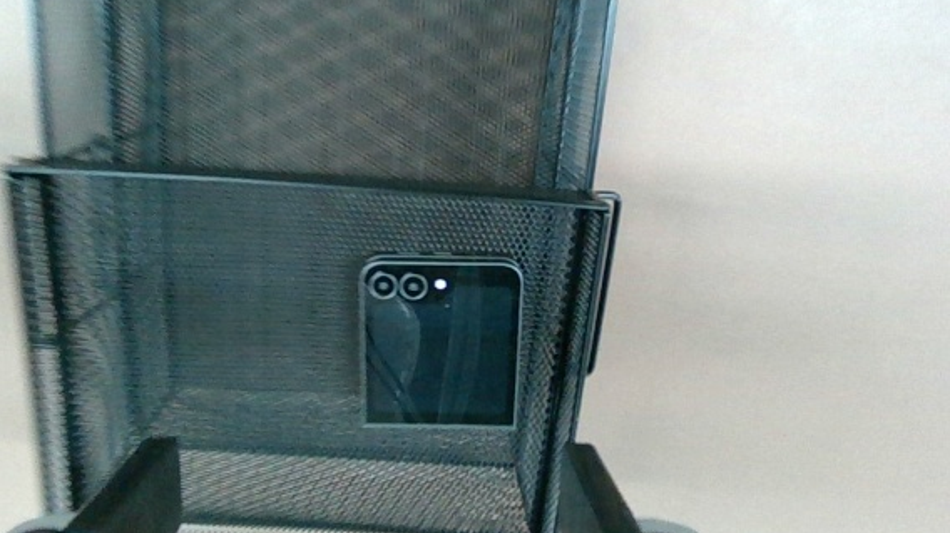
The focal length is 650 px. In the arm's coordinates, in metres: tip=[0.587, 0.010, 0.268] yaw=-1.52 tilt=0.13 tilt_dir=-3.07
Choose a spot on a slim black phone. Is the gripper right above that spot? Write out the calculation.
Slim black phone: at (442, 316)
Going straight down, the gripper lands at: (390, 288)
Offset right in the image ≈ 0.022 m
Offset up in the image ≈ -0.013 m
Image right, in the arm's axes = (cos(yaw), sin(yaw)) = (cos(-1.52), sin(-1.52)) = (0.051, -0.999)
Image up, in the arm's axes = (-sin(yaw), cos(yaw)) = (0.999, 0.051)
Move = offset right * image right + offset up * image up = 0.022 * (0.051, -0.999) + (-0.013) * (0.999, 0.051) = (-0.012, -0.023) m
Goal = tip + move = (0.587, 0.010) + (-0.012, -0.023) = (0.575, -0.013) m
Distance to move = sqrt((-0.012)^2 + (-0.023)^2) = 0.026 m
Lined up (within 0.02 m)? 0.026 >= 0.02, so no
